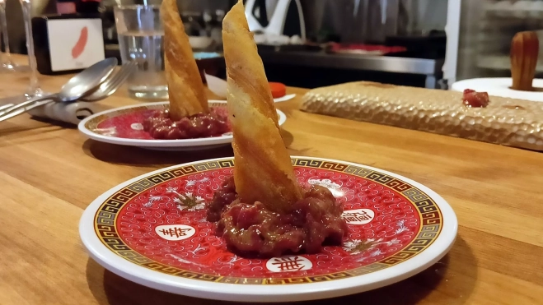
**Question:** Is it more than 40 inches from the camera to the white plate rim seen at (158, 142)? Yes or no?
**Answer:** No

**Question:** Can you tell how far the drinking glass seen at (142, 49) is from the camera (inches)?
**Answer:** ~38.8 inches

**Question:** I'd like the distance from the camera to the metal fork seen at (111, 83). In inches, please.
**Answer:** ~34.5 inches

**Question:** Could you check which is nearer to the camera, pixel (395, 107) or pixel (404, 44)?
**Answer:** Pixel (395, 107)

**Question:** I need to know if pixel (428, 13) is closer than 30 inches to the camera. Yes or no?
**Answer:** No

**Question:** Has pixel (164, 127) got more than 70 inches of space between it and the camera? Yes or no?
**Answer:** No

